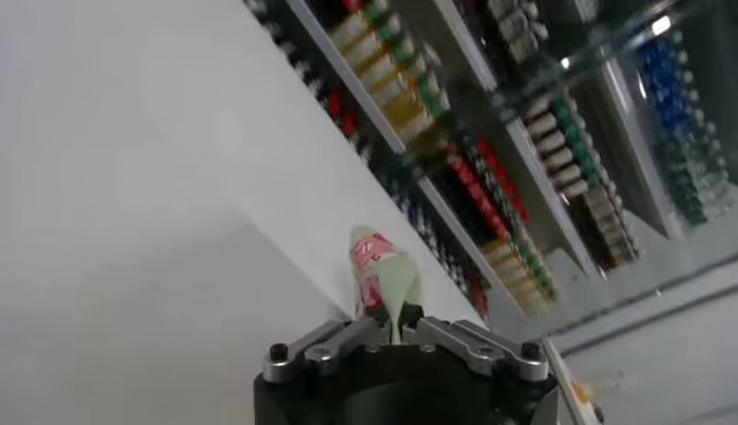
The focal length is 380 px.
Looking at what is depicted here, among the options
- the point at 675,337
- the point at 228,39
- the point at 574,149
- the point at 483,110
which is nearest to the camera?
the point at 228,39

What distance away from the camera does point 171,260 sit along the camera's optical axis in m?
0.215

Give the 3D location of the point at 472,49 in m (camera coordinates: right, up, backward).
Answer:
(0.323, 0.530, -1.187)

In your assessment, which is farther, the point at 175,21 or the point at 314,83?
the point at 314,83

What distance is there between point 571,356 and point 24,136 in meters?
3.284

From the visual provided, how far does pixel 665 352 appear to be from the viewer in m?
2.769

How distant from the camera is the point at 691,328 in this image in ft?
8.756

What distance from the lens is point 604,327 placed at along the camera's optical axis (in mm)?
2695

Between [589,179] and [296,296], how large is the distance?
142.1cm

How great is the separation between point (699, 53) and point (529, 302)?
3.490 feet

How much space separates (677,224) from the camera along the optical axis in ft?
4.940

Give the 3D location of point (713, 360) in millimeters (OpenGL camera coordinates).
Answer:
(2536, -1045, -2784)

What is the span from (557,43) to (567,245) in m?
1.014

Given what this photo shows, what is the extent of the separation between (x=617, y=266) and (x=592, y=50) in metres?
0.943

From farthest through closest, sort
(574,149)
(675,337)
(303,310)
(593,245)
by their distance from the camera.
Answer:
1. (675,337)
2. (593,245)
3. (574,149)
4. (303,310)

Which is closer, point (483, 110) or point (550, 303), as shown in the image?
point (483, 110)

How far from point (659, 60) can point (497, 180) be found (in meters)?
0.625

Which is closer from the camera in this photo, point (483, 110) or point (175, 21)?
point (175, 21)

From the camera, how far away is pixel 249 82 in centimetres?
39.1

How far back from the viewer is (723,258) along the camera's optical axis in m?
1.402

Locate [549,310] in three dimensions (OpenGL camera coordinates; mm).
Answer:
(785, -397, -1649)

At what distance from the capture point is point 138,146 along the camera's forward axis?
0.764 ft

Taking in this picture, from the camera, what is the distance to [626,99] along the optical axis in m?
1.274
